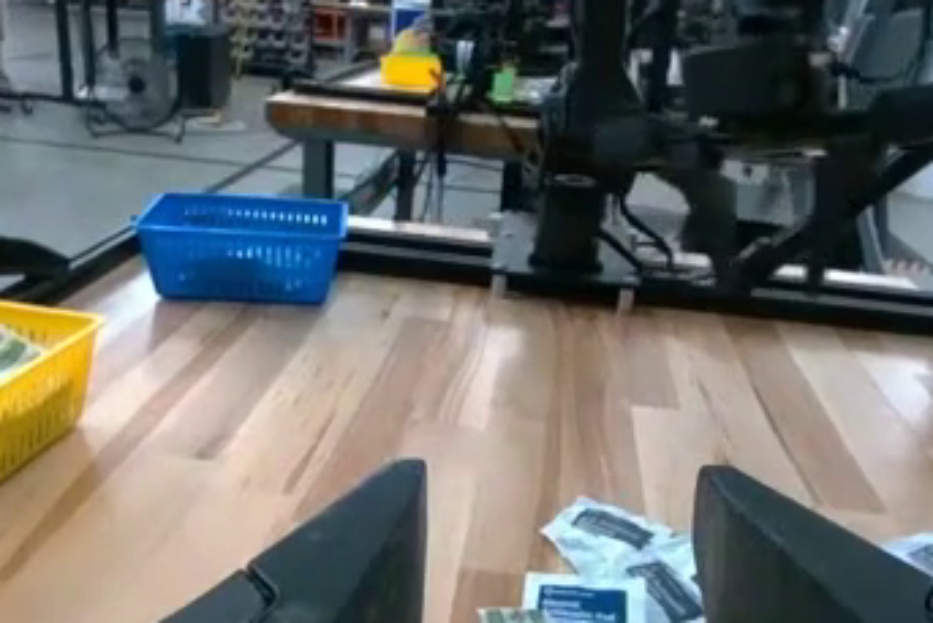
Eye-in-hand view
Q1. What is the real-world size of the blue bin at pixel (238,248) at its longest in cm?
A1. ~14.1 centimetres

